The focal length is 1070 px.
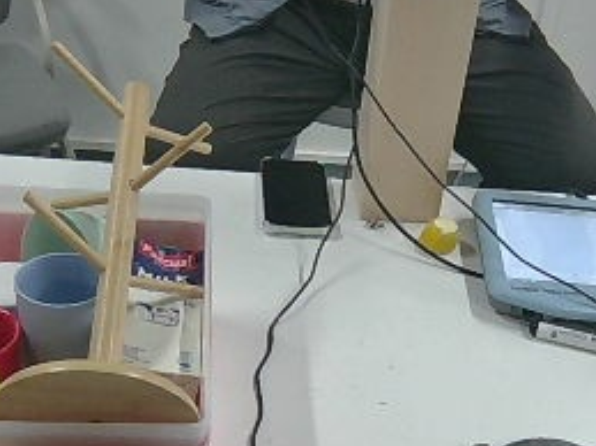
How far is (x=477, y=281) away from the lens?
3.830 ft

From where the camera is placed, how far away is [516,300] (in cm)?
109.8

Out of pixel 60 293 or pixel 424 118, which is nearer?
pixel 60 293

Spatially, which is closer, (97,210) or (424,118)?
(97,210)

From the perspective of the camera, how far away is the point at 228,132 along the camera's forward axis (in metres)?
1.394

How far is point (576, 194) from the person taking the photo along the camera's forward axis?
1.291 m

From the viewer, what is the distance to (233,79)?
4.679 feet

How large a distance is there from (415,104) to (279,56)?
0.332 meters

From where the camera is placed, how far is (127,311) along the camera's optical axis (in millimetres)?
890

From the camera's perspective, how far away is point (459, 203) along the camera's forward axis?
4.235 feet

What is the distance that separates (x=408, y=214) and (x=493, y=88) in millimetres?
321

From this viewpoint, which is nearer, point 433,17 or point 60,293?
point 60,293

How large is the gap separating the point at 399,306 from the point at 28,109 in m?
1.202

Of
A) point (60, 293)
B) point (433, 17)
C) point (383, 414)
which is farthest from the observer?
point (433, 17)

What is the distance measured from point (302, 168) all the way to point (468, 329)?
33.6 centimetres

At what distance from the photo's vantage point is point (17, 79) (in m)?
2.206

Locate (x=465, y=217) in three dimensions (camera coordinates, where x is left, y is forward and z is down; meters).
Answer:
(-0.200, 1.271, -0.007)

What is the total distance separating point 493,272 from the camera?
113.2cm

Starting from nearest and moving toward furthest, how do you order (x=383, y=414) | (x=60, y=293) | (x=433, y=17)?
1. (x=60, y=293)
2. (x=383, y=414)
3. (x=433, y=17)

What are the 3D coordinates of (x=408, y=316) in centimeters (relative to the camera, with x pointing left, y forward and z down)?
(-11.5, 110.3, 9.7)

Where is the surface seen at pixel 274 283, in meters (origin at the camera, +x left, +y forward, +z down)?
(0.024, 1.130, 0.065)

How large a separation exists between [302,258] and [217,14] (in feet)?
1.529

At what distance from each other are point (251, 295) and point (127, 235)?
253mm
